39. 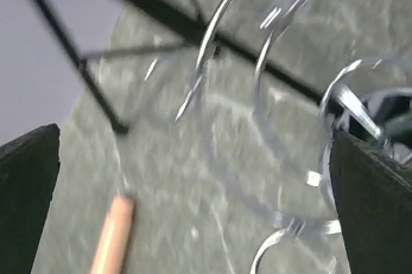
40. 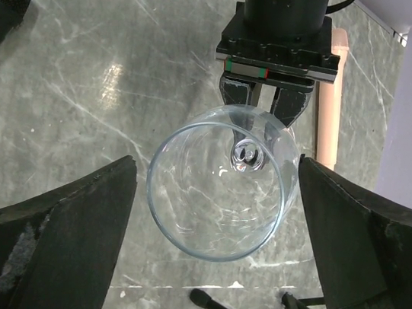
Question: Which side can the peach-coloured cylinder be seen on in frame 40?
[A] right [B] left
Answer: A

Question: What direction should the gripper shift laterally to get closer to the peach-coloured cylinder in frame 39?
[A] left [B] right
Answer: A

